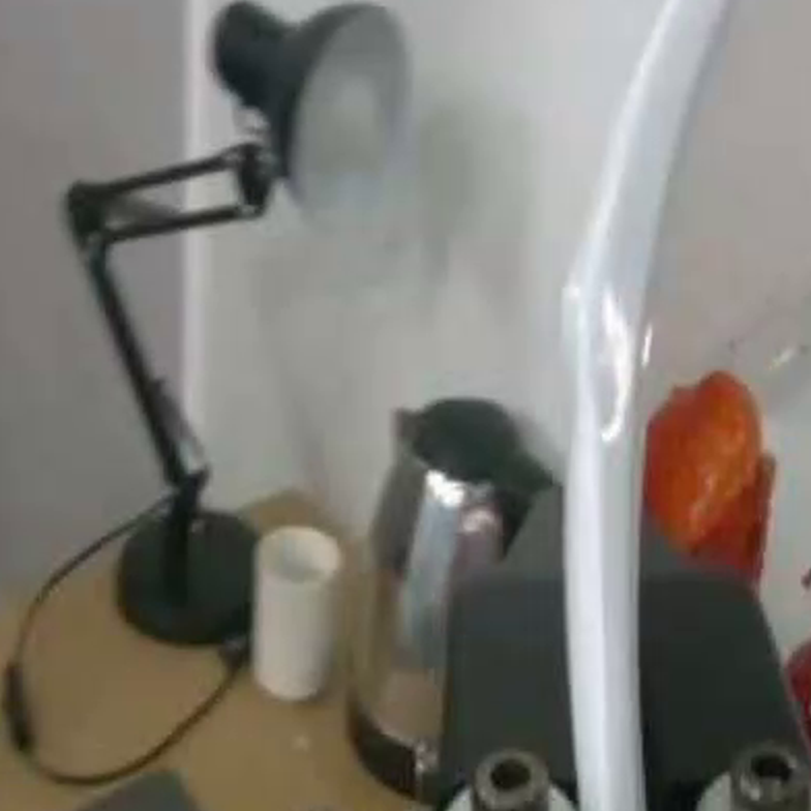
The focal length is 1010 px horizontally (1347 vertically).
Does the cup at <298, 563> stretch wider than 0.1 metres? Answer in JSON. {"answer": false}
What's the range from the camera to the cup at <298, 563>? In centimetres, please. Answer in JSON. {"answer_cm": 86.3}
